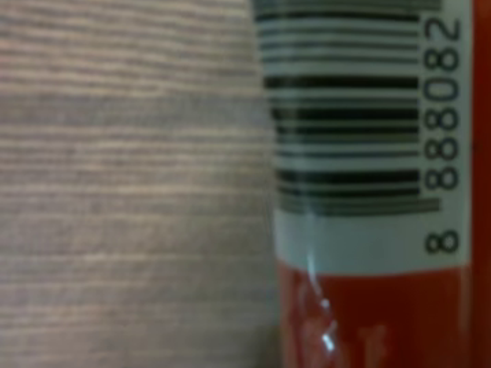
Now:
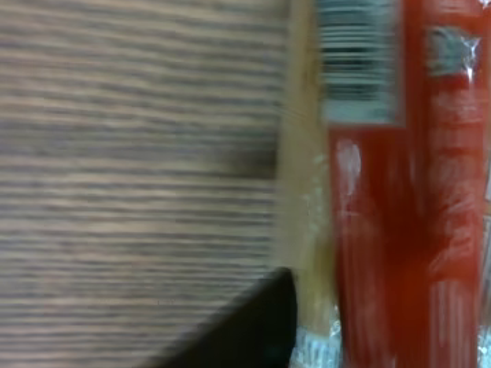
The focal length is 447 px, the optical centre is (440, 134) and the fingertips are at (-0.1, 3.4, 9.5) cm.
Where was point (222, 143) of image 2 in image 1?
[235, 111]
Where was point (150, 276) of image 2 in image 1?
[171, 234]
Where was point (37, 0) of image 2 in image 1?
out of view
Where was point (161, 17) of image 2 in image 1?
out of view
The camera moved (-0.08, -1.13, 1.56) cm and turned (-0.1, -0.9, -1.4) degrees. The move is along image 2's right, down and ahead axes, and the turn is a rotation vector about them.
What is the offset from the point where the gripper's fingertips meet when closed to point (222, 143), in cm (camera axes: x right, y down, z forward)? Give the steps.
Same point in image 1: (235, 111)
Lens distortion: small
With the camera's turn undone = (235, 111) rotated by (0.1, 0.9, 1.4) degrees = (244, 106)
Shift in y = 106 - 143 = -37 px
Pixels from centre = 106 - 134 = -28 px
Depth = (focal length × move down - pixels from centre × move ahead) / shift = (447 × (-1.13) - (-28) × 1.56) / (-37) = (-505.11 - (-43.68)) / (-37) = -461.43 / (-37) = 12.5 cm
Right of the camera = (x - centre x) × depth / focal length = (222 - 440) × 12.5 / 447 = -6.1 cm
Down from the camera = (y - centre y) × depth / focal length = (143 - 134) × 12.5 / 447 = 0.3 cm
Offset = (right, down, depth) - fingertips = (-6.1, 0.3, 12.5) - (-0.1, 3.4, 9.5) = (-6.0, -3.1, 3.0) cm
Between the fingers? no
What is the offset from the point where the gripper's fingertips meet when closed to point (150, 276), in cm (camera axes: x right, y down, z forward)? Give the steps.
Same point in image 1: (171, 234)
Lens distortion: small
With the camera's turn undone = (171, 234) rotated by (0.1, 0.9, 1.4) degrees = (178, 226)
Shift in y = 226 - 276 = -50 px
Pixels from centre = 226 - 134 = 92 px
Depth = (focal length × move down - pixels from centre × move ahead) / shift = (447 × (-1.13) - 92 × 1.56) / (-50) = (-505.11 - 143.52) / (-50) = -648.63 / (-50) = 13.0 cm
Right of the camera ≈ -8.6 cm
Down from the camera ≈ 4.2 cm
Offset = (right, down, depth) - fingertips = (-8.6, 4.2, 13.0) - (-0.1, 3.4, 9.5) = (-8.5, 0.8, 3.5) cm
Between the fingers? no
